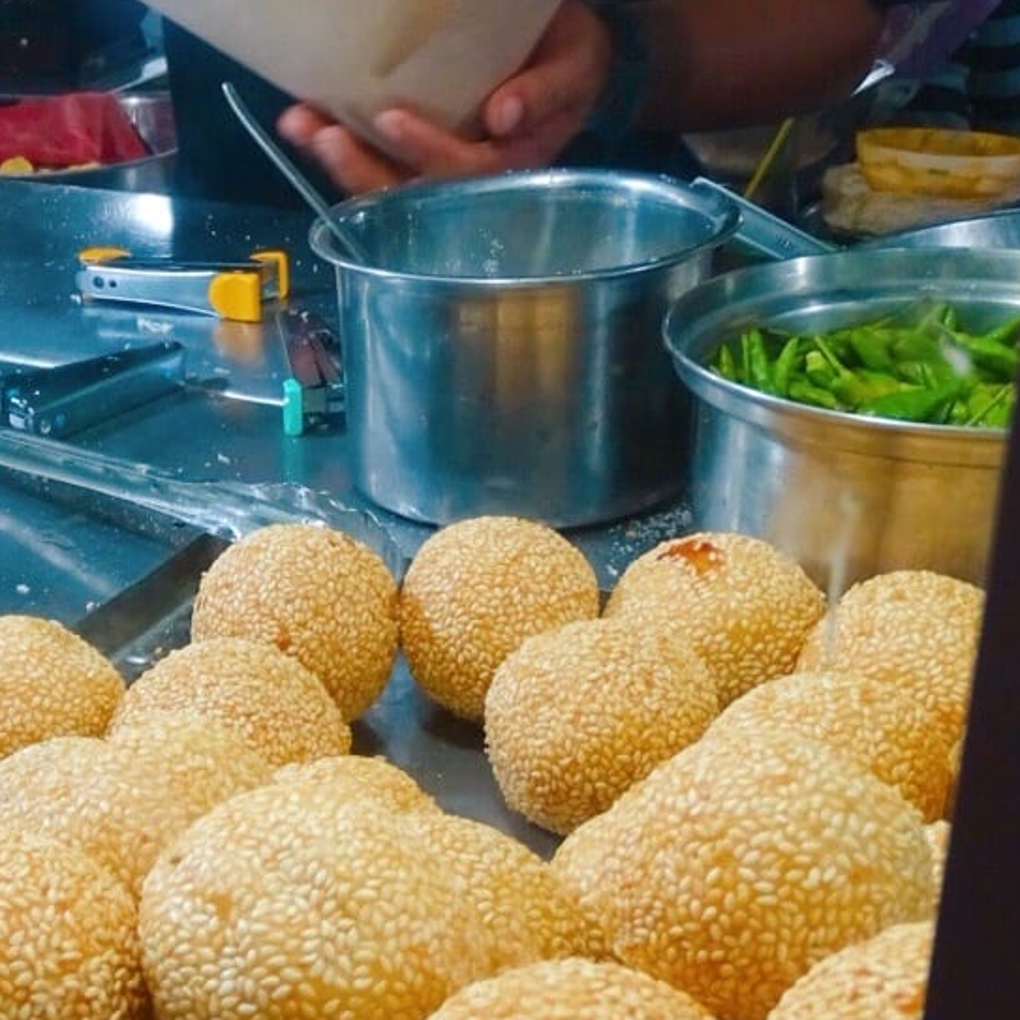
To fit around the metal pot at (525,337), the fingers should spread 6.1 inches.
The estimated depth of the metal pot at (525,337) from the camera is 28.8 inches.
